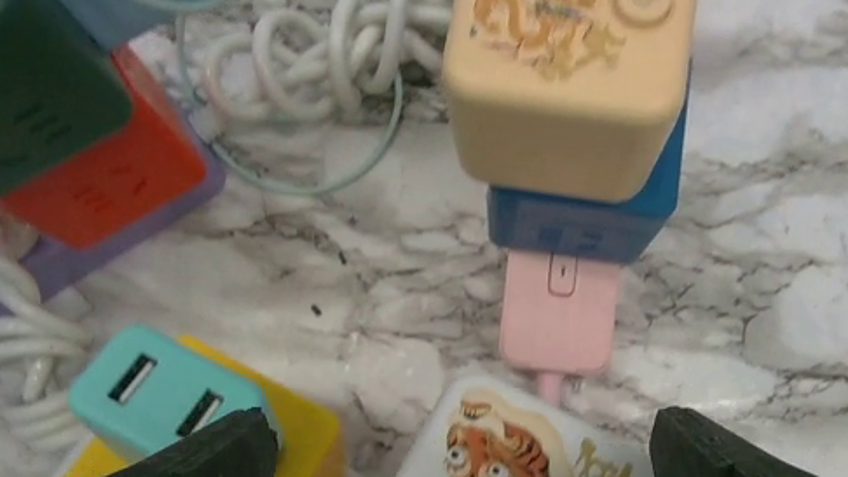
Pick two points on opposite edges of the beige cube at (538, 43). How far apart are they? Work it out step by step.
Real span ≈ 5.5 cm
Opposite edges: (449, 32), (688, 62)
Apparent span = √((688 - 449)² + (62 - 32)²) = 241 px
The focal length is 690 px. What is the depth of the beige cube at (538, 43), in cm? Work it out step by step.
Depth = focal length × real span / apparent span = 690 × 5.5 / 241 = 15.7 cm
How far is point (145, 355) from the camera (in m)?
0.158
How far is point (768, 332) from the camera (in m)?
0.294
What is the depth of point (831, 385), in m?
0.291
